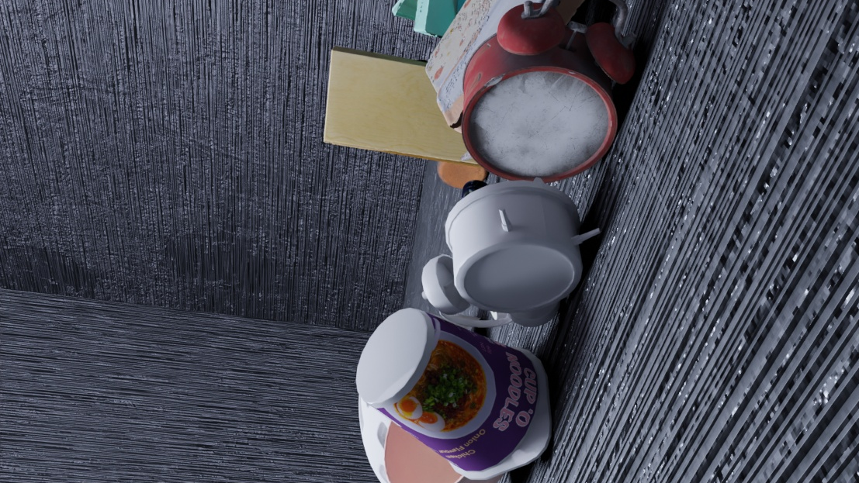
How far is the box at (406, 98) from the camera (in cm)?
101.7
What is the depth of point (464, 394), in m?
0.519
